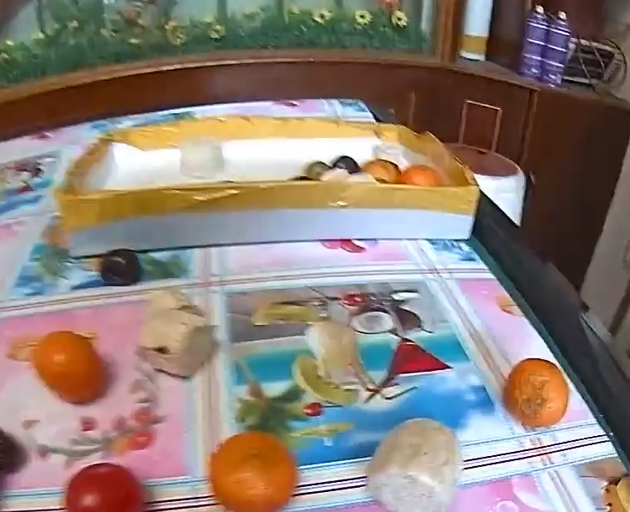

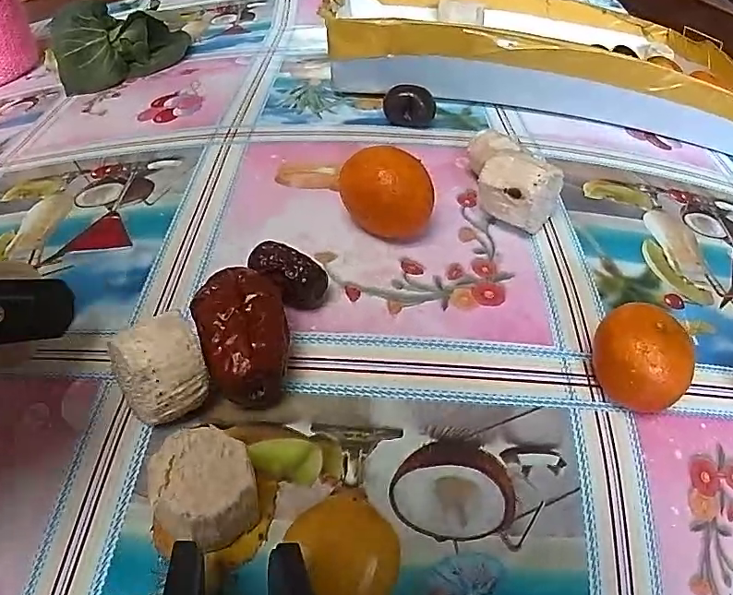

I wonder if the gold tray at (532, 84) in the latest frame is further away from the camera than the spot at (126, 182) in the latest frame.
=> yes
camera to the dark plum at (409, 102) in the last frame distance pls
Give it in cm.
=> 27.9 cm
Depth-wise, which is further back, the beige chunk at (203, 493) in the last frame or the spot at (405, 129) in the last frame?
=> the spot at (405, 129) in the last frame
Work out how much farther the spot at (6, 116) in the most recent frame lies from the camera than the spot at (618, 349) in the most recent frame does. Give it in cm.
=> 20.0 cm
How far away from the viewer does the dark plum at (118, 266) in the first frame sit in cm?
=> 29.9 cm
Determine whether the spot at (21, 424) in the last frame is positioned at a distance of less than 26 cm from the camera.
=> yes
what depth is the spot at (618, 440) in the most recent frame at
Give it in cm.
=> 15.4 cm
